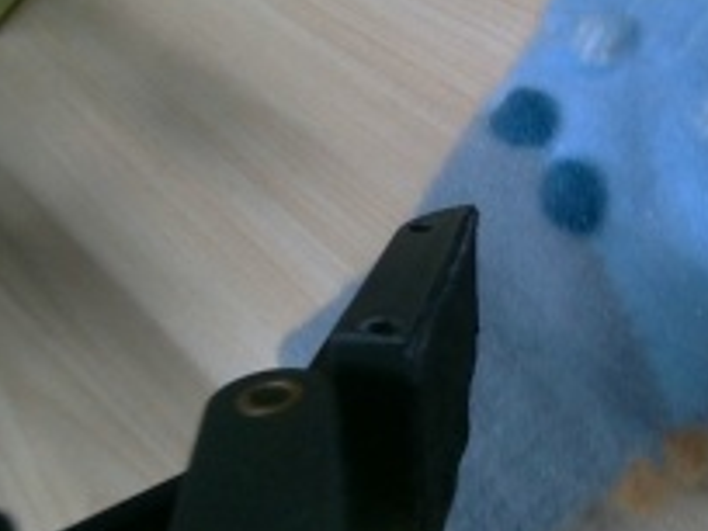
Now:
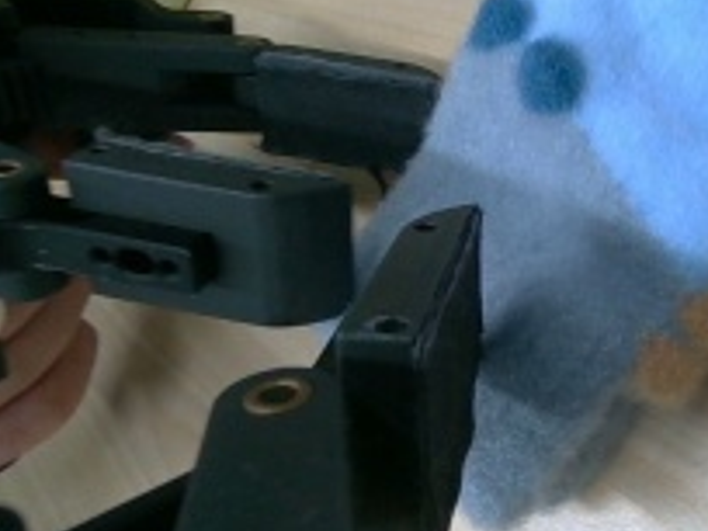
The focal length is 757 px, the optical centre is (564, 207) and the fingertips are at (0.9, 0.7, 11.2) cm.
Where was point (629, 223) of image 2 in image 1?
[632, 355]
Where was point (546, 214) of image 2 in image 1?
[549, 320]
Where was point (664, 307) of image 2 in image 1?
[651, 436]
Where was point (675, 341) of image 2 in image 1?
[654, 468]
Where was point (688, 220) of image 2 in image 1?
[684, 363]
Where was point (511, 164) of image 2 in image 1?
[518, 259]
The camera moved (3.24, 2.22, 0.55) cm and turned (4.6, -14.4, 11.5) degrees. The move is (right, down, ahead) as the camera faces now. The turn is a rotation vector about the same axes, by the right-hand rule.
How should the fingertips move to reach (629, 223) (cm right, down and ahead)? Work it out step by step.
Match in image 1: (632, 355)
Lens distortion: small
Corrected for the turn = (632, 355) rotated by (-4.6, 14.4, -11.5) degrees = (873, 392)
Disparity in x = 873 - 629 = 244 px
Pixels from centre = 873 - 564 = 309 px
Depth = (focal length · move right - pixels from centre · move ahead) / disparity = (757 · 3.24 - 309 · 0.55) / 244 = (2452.68 - 169.95) / 244 = 2282.73 / 244 = 9.4 cm
Right of the camera = (x - centre x) · depth / focal length = (629 - 564) · 9.4 / 757 = 0.8 cm
Down from the camera = (y - centre y) · depth / focal length = (223 - 207) · 9.4 / 757 = 0.2 cm
Offset = (right, down, depth) - fingertips = (0.8, 0.2, 9.4) - (0.9, 0.7, 11.2) = (-0.1, -0.5, -1.8) cm
Between the fingers? maybe
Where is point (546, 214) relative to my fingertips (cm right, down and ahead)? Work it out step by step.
Match in image 1: (549, 320)
Lens distortion: small
Corrected for the turn = (549, 320) rotated by (-4.6, 14.4, -11.5) degrees = (773, 369)
Disparity in x = 773 - 546 = 227 px
Pixels from centre = 773 - 564 = 209 px
Depth = (focal length · move right - pixels from centre · move ahead) / disparity = (757 · 3.24 - 209 · 0.55) / 227 = (2452.68 - 114.95) / 227 = 2337.73 / 227 = 10.3 cm
Right of the camera = (x - centre x) · depth / focal length = (546 - 564) · 10.3 / 757 = -0.2 cm
Down from the camera = (y - centre y) · depth / focal length = (214 - 207) · 10.3 / 757 = 0.1 cm
Offset = (right, down, depth) - fingertips = (-0.2, 0.1, 10.3) - (0.9, 0.7, 11.2) = (-1.1, -0.6, -0.9) cm
Between the fingers? yes
